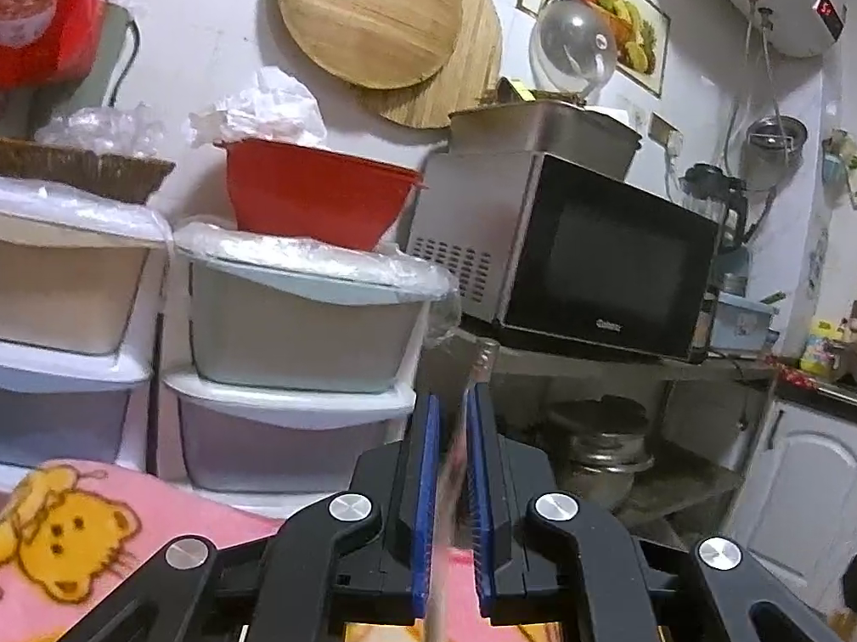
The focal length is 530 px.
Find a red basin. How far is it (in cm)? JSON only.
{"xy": [312, 194], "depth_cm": 61.6}
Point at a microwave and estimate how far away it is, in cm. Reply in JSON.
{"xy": [609, 261], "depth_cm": 78.3}
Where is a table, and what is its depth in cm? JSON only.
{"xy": [48, 559], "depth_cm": 31.3}
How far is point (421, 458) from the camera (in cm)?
9.4
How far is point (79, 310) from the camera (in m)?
0.489
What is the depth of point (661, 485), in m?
1.220
